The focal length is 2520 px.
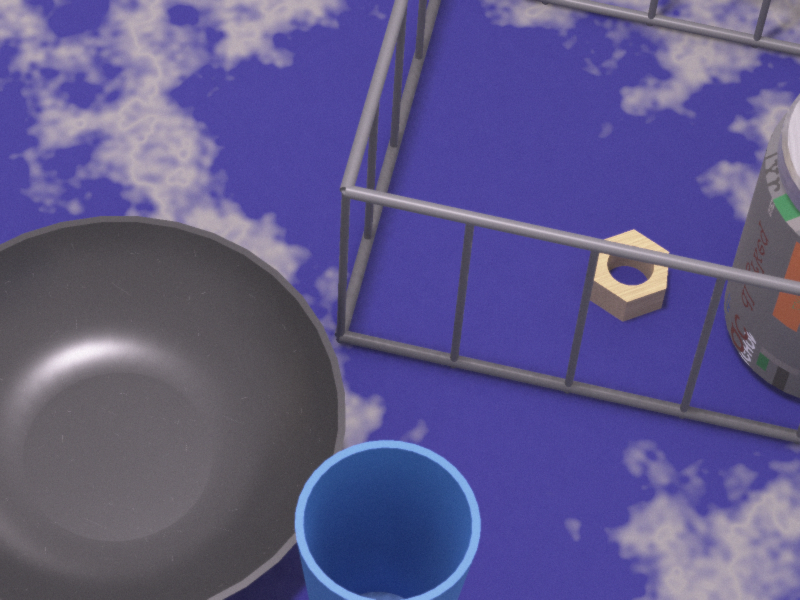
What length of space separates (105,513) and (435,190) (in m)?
0.21

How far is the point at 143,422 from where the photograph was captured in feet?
3.44

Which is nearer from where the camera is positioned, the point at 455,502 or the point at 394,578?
the point at 455,502

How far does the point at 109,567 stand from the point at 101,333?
4.22 inches

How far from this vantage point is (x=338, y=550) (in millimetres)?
975

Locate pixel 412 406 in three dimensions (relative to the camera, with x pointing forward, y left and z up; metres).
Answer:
(1.063, -0.005, -0.045)

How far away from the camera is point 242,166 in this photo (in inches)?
44.15

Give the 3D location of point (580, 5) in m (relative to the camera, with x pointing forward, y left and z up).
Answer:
(1.168, -0.084, 0.136)

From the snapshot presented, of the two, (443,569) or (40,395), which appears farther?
(40,395)

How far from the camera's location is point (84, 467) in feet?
3.40

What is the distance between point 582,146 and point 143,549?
277mm

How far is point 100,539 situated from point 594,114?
0.993 ft

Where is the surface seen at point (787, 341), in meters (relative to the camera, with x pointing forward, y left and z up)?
(1.036, -0.159, -0.017)

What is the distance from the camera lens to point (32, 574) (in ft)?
3.29

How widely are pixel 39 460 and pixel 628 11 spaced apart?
34.8 centimetres

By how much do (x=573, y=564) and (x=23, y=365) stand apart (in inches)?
9.60

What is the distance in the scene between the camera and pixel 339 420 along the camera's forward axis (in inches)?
39.80

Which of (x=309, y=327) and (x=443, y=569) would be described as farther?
(x=309, y=327)

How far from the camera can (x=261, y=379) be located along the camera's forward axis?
3.448ft

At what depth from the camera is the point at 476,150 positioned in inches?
44.52

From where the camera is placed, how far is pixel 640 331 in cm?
108.6
